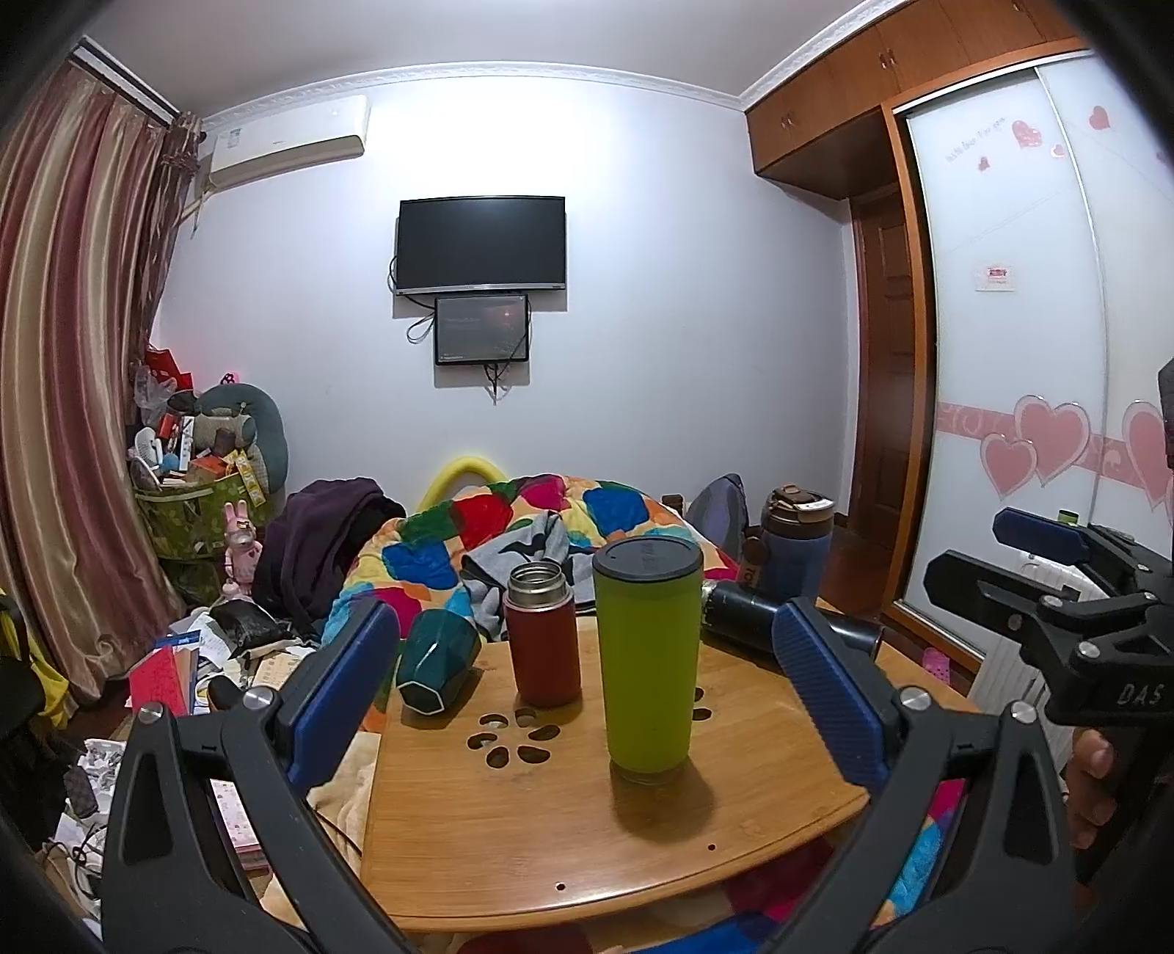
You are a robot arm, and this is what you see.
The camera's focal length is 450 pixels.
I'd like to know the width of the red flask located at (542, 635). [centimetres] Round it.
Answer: I'd put it at 6 centimetres.
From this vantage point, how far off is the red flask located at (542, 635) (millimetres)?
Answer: Around 353 millimetres.
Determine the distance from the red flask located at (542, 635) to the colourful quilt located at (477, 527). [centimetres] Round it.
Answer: They're about 67 centimetres apart.
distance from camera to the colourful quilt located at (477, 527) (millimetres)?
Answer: The camera is 989 millimetres from the colourful quilt located at (477, 527).
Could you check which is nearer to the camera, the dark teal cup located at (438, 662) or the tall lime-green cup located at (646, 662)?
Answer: Looks like the tall lime-green cup.
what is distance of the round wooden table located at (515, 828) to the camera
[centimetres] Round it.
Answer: The round wooden table located at (515, 828) sits about 24 centimetres away.
